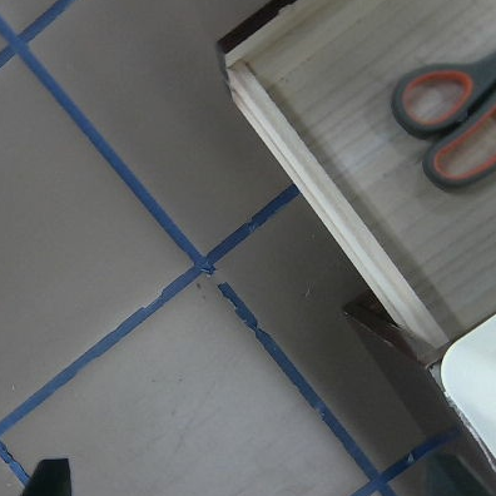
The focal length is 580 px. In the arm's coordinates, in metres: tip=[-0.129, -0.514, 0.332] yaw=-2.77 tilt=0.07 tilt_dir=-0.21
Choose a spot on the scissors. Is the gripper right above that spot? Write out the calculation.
Scissors: at (475, 105)
Where the gripper would land: (236, 303)
Gap right in the image ≈ 0.143 m
Gap up in the image ≈ 0.139 m
Image right, in the arm's axes = (cos(yaw), sin(yaw)) = (cos(-2.77), sin(-2.77)) = (-0.932, -0.363)
Image up, in the arm's axes = (-sin(yaw), cos(yaw)) = (0.363, -0.932)
Move = gap right * image right + gap up * image up = 0.143 * (-0.932, -0.363) + 0.139 * (0.363, -0.932) = (-0.083, -0.181) m
Target = tip + move = (-0.129, -0.514) + (-0.083, -0.181) = (-0.212, -0.695) m
Distance to move = sqrt((-0.083)^2 + (-0.181)^2) = 0.199 m
Lined up (within 0.02 m)? 0.199 >= 0.02, so no
